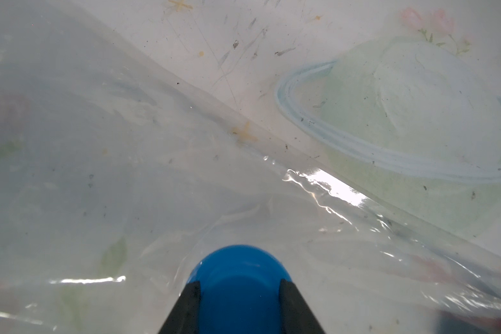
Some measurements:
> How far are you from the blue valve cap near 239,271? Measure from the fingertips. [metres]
0.016 metres
